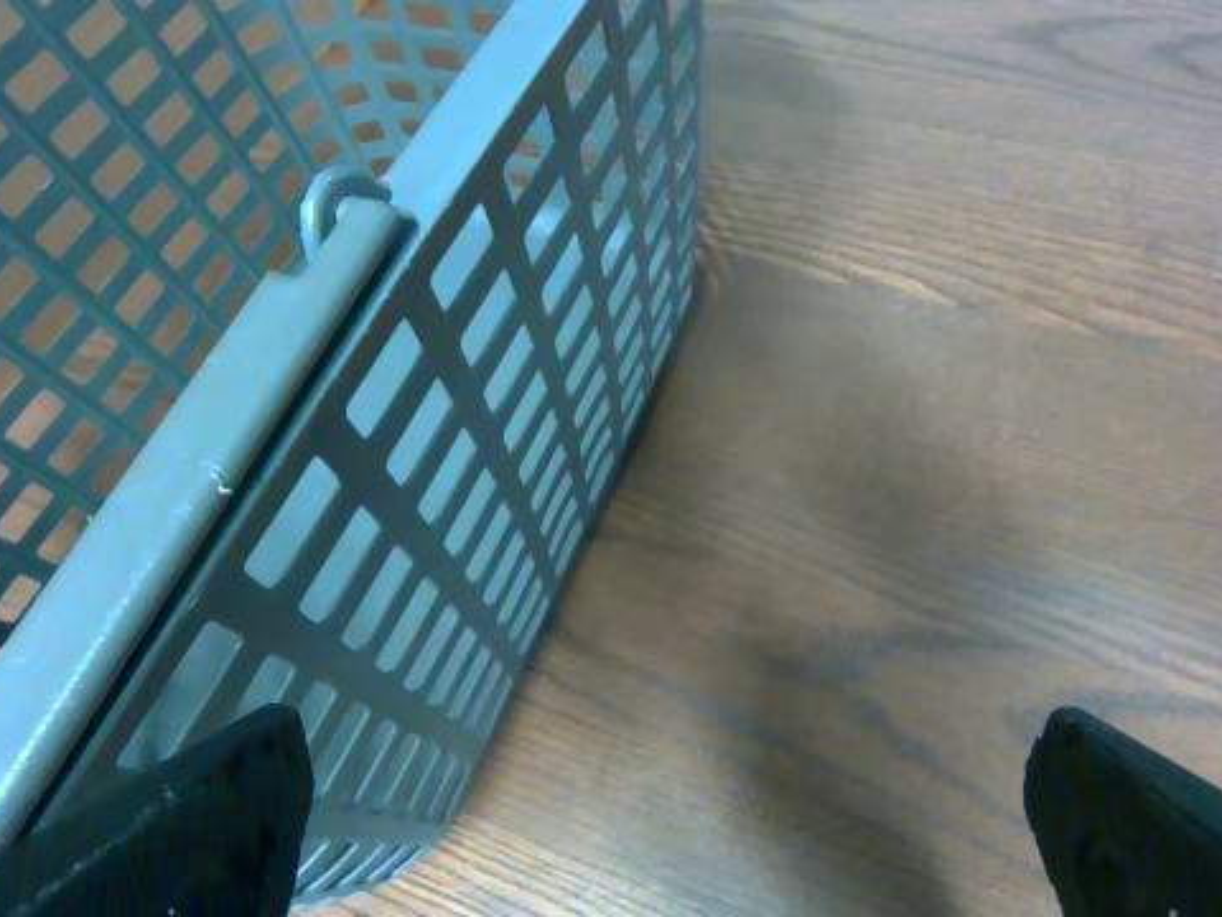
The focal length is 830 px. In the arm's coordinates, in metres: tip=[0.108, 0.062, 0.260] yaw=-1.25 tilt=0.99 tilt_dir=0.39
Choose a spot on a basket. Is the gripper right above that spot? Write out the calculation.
Basket: at (245, 454)
Going straight down, the gripper lands at: (729, 891)
Offset right in the image ≈ -0.060 m
Offset up in the image ≈ 0.041 m
Image right, in the arm's axes = (cos(yaw), sin(yaw)) = (cos(-1.25), sin(-1.25)) = (0.315, -0.949)
Image up, in the arm's axes = (-sin(yaw), cos(yaw)) = (0.949, 0.315)
Move = offset right × image right + offset up × image up = -0.060 × (0.315, -0.949) + 0.041 × (0.949, 0.315) = (0.020, 0.070) m
New position = tip + move = (0.108, 0.062) + (0.020, 0.070) = (0.128, 0.132) m
Length of the move = √(0.020² + 0.070²) = 0.073 m
Lined up (within 0.02 m)? 0.073 ≥ 0.02, so no
